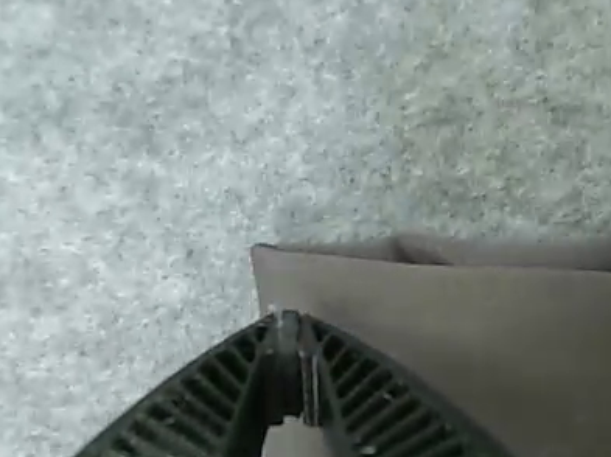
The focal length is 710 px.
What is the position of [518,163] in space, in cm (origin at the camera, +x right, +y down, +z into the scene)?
(4.4, -1.3, 14.5)

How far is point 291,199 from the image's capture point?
14.8 cm

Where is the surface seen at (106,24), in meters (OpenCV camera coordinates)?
(-0.038, -0.039, 0.137)

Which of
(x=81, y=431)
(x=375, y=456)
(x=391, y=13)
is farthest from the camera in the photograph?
(x=81, y=431)

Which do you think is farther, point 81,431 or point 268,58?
point 81,431

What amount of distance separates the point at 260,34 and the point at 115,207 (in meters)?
0.046

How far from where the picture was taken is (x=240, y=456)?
0.098 metres

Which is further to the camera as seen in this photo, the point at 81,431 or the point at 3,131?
the point at 81,431

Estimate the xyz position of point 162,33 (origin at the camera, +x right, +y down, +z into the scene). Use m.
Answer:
(-0.028, -0.038, 0.138)

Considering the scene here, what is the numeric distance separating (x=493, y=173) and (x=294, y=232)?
0.143ft

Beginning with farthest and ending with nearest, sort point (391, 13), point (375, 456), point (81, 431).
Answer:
point (81, 431), point (391, 13), point (375, 456)

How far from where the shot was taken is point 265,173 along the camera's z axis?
14.6cm

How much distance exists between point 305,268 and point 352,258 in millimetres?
10

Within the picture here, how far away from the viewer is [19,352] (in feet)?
0.518

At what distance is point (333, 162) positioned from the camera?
0.145 meters

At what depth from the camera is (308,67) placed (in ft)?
0.458

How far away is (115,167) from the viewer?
0.146 m

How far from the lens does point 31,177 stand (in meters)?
0.146

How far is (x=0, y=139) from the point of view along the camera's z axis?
5.66 inches

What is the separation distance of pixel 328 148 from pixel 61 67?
0.179 ft

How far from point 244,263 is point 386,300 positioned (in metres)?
0.031

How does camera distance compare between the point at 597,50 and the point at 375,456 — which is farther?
the point at 597,50
